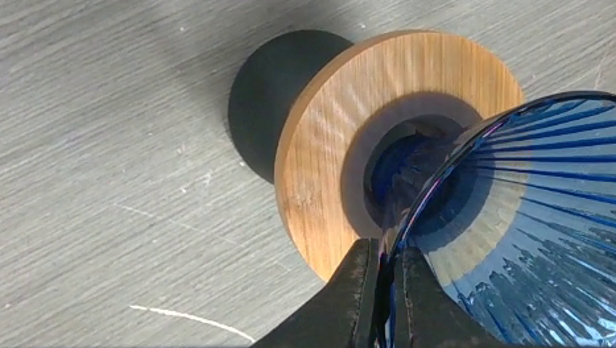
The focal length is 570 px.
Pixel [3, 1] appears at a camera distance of 273 millimetres.
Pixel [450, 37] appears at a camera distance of 186 millimetres.
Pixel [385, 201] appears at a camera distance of 187 millimetres.
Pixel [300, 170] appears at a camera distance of 184 millimetres.
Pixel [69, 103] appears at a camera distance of 294 millimetres.
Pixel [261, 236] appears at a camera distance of 347 millimetres.
